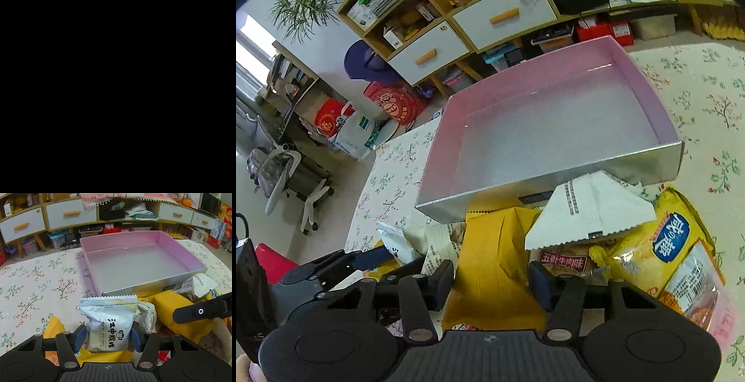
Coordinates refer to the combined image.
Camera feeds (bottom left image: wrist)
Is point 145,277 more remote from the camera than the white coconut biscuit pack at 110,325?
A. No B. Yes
B.
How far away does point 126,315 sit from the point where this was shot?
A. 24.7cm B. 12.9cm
B.
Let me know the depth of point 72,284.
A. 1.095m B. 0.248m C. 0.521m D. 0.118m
B.
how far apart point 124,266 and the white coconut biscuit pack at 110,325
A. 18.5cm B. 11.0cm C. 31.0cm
A.
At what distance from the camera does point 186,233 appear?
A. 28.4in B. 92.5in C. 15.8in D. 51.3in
D.
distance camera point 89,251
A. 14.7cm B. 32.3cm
B.
